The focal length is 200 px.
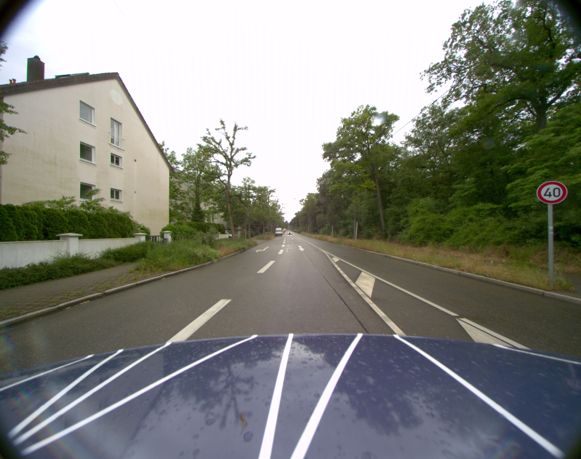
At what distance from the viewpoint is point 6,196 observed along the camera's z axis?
33.1 ft

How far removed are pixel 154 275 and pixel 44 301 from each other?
2.72 metres

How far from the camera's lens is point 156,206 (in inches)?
775

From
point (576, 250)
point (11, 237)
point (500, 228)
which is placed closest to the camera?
point (11, 237)

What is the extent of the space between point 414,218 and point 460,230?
4.22 meters

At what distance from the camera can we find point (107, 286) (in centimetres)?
615

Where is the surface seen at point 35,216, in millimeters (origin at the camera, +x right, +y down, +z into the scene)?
(-9394, -556, 7498)

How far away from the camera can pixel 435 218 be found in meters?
17.2

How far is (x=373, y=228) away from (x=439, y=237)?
14683 millimetres

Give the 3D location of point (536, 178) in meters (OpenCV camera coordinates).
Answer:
(11.32, -2.45, 9.43)

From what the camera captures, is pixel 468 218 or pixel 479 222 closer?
pixel 479 222

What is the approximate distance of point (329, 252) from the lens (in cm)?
1518

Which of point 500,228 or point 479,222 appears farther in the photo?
point 479,222

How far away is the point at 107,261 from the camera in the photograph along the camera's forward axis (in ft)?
30.0

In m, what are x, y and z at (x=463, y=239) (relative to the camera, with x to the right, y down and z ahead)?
(12.17, 0.54, 14.42)

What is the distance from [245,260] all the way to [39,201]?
11763mm

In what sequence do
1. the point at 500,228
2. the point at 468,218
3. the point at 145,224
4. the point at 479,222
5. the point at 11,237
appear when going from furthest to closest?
the point at 145,224
the point at 468,218
the point at 479,222
the point at 500,228
the point at 11,237

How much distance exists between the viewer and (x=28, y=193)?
10863 mm

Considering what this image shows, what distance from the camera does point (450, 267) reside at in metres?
7.98

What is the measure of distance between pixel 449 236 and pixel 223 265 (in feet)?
56.1

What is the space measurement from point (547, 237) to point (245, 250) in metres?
18.4

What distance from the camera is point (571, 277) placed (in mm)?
7643
